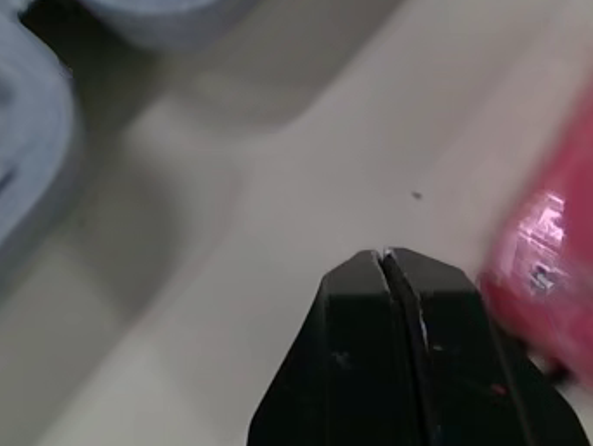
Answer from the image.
- Which one is deeper in the image, the spot at pixel (x=541, y=282) or the spot at pixel (x=465, y=386)?
- From the camera's viewpoint, the farther of the spot at pixel (x=465, y=386) and the spot at pixel (x=541, y=282) is the spot at pixel (x=541, y=282).
- If I'm looking through this camera, how far away is the spot at pixel (x=203, y=339)?
- The spot at pixel (x=203, y=339) appears at a camera distance of 0.102m.
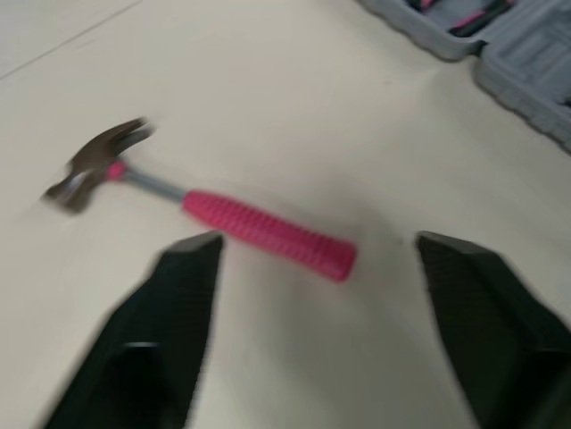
- Which one is deeper in the image, the spot at pixel (x=107, y=183) or the hammer handle seen at (x=268, y=234)?
- From the camera's viewpoint, the farther of the hammer handle seen at (x=268, y=234) and the spot at pixel (x=107, y=183) is the spot at pixel (x=107, y=183).
- If I'm looking through this camera, how far away is the spot at pixel (x=289, y=313)?
- The spot at pixel (x=289, y=313) appears at a camera distance of 0.179m.
